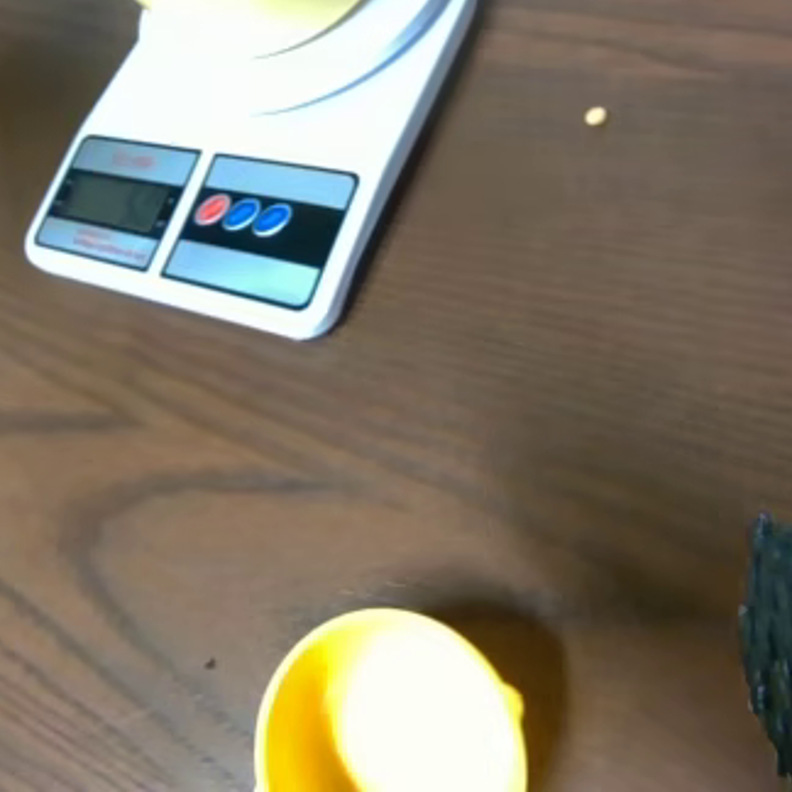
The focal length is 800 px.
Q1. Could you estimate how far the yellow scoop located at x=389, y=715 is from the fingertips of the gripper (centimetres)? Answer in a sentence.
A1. The yellow scoop located at x=389, y=715 sits 12.7 centimetres from the gripper's fingertips.

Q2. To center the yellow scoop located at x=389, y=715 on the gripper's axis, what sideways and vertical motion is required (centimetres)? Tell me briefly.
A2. Shift 1.8 centimetres to the right and 10.1 centimetres down.

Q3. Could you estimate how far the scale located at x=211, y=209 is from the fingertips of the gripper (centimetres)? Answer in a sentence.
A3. The scale located at x=211, y=209 sits 23.2 centimetres from the gripper's fingertips.

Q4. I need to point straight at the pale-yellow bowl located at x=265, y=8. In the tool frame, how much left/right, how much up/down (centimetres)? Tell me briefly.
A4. Go 2.1 centimetres to the left and 6.4 centimetres up.

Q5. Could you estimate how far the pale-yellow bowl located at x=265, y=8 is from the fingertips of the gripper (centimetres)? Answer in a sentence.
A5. The pale-yellow bowl located at x=265, y=8 sits 24.0 centimetres from the gripper's fingertips.

